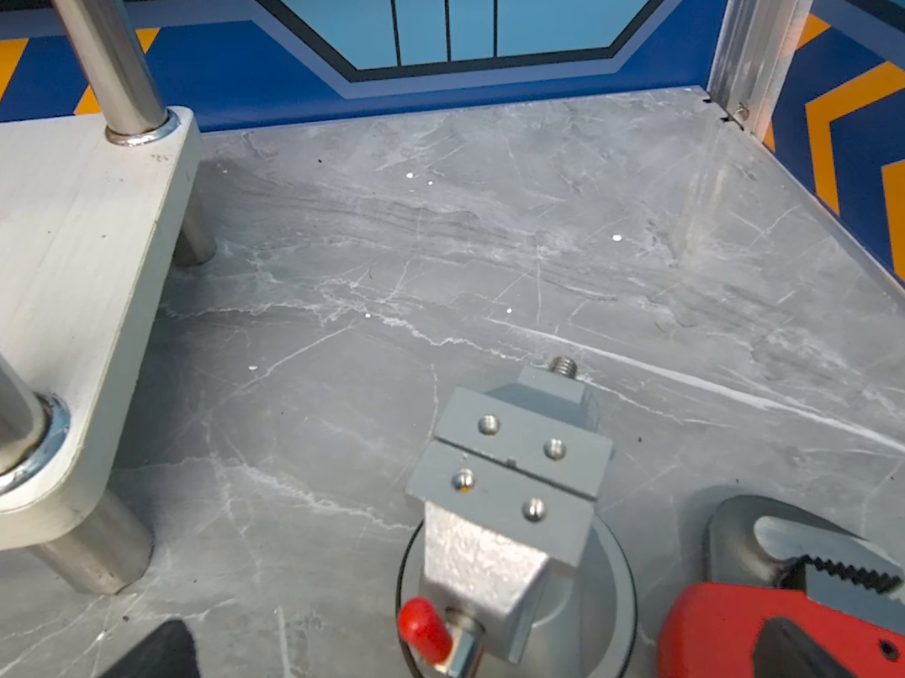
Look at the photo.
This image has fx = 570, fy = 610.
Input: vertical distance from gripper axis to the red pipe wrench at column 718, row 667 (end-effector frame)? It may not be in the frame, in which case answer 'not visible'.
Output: Down by 5.2 cm.
